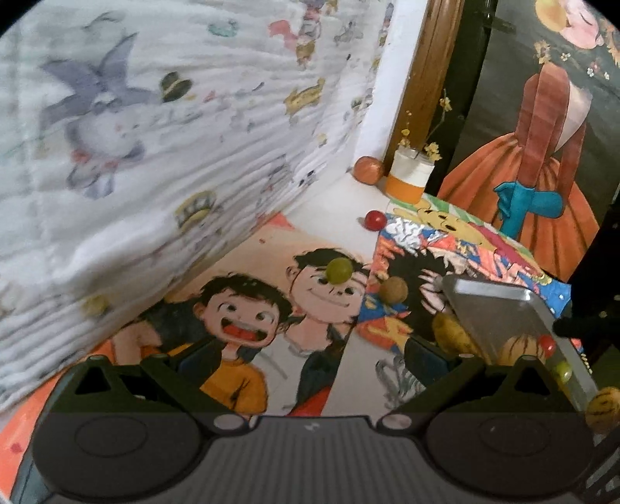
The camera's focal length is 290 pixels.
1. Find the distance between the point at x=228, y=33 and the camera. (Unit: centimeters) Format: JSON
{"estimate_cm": 10.4}
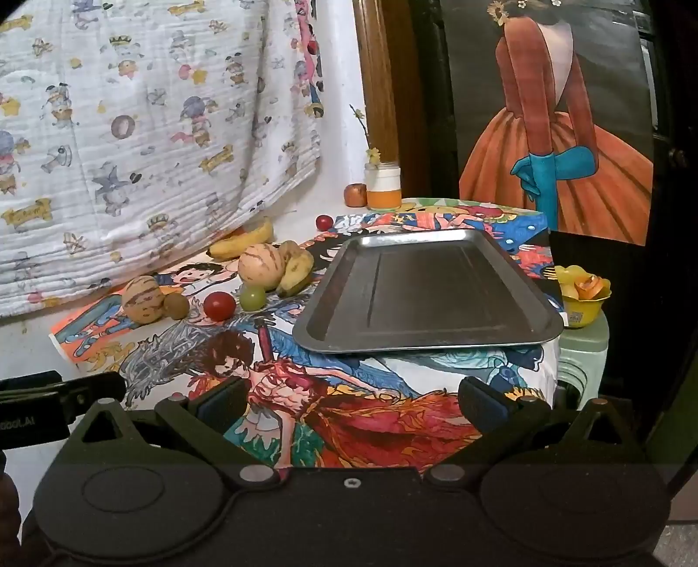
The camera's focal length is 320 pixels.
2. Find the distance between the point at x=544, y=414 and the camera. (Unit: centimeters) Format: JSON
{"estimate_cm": 7.3}
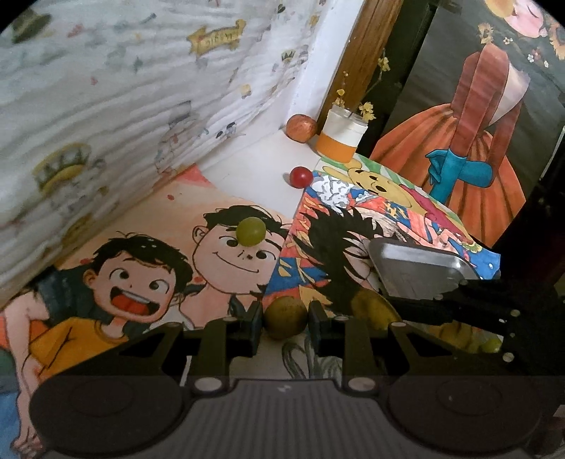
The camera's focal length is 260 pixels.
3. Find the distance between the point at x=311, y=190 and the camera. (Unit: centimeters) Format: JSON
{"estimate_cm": 35.9}
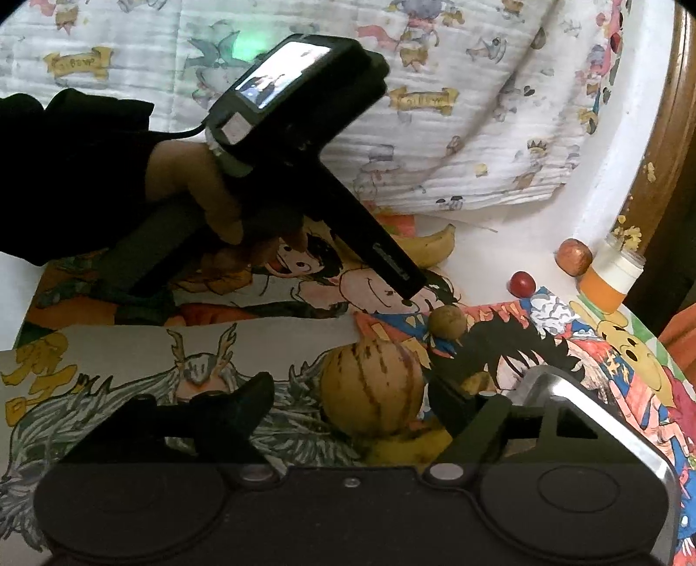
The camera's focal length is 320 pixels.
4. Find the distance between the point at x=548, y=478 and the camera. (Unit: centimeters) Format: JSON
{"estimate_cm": 4.5}
